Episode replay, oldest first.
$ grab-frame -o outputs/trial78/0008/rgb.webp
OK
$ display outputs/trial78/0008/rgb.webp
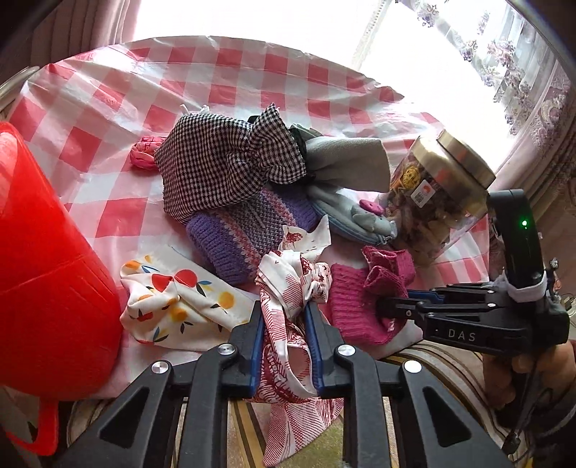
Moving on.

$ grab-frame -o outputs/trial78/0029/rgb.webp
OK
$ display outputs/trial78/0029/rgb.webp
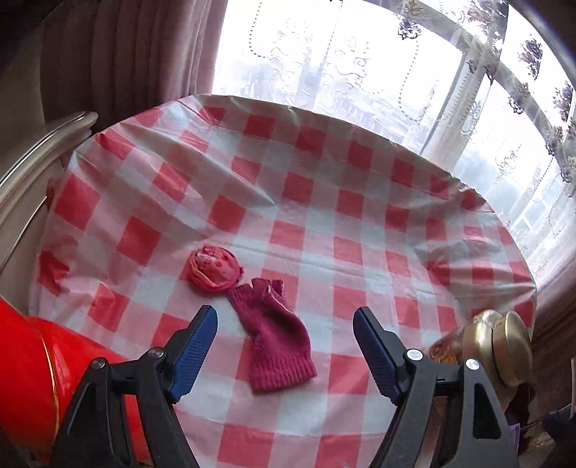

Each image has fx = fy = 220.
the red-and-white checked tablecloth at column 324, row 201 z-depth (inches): 17.1
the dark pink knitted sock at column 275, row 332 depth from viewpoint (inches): 9.9
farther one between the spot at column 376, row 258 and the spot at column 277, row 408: spot at column 376, row 258
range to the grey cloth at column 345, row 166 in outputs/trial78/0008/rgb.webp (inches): 9.2
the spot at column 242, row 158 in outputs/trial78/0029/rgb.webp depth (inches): 16.1
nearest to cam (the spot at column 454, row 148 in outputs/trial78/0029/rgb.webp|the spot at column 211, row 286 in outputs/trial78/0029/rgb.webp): spot at column 211, row 286 in outputs/trial78/0029/rgb.webp
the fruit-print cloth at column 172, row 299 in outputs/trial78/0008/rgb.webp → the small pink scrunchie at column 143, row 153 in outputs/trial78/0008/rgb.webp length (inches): 8.2
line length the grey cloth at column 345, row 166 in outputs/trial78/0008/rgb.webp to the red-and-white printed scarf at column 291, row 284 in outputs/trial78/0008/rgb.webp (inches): 6.9
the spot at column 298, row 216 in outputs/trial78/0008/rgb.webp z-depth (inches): 8.6
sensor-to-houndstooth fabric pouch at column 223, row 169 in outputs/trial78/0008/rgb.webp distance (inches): 6.8
